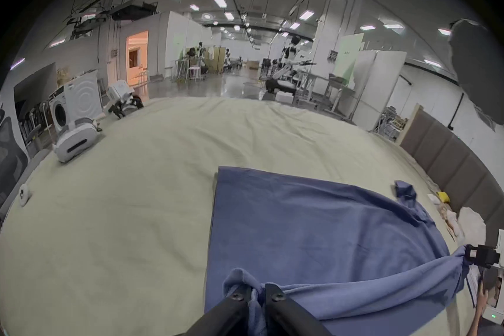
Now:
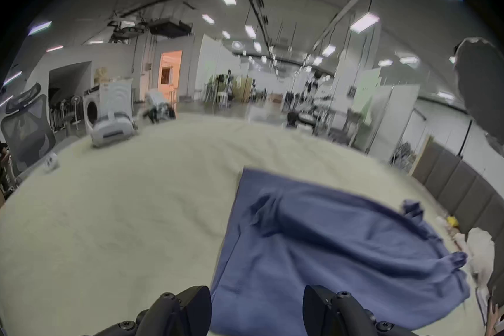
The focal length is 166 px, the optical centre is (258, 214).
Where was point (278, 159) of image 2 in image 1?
[257, 146]
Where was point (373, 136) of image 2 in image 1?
[357, 100]
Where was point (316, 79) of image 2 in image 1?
[294, 44]
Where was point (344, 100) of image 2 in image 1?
[325, 64]
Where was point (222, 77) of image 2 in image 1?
[193, 50]
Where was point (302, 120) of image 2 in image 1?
[282, 87]
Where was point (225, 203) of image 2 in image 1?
[202, 223]
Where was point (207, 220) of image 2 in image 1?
[186, 250]
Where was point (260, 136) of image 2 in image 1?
[236, 117]
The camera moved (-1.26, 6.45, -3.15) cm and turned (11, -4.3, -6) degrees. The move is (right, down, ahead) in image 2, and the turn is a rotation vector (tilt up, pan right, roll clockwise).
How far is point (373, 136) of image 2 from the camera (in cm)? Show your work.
In image 1: (357, 100)
Lens distortion: too large to triangulate
Depth by eye: about 266.2 cm
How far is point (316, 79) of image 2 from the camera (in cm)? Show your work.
In image 1: (294, 44)
Lens distortion: too large to triangulate
Depth by eye: about 282.0 cm
